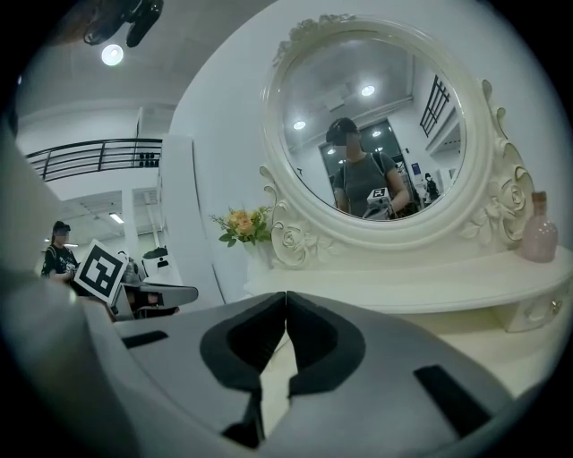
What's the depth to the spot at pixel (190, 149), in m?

About 0.87 m.

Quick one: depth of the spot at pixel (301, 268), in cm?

It's 36 cm away.

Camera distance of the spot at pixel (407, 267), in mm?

Close to 202 mm.

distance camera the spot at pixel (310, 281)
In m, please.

About 0.29 m from the camera.

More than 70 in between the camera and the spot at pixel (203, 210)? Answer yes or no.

no

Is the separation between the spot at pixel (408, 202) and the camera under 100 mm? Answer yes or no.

no

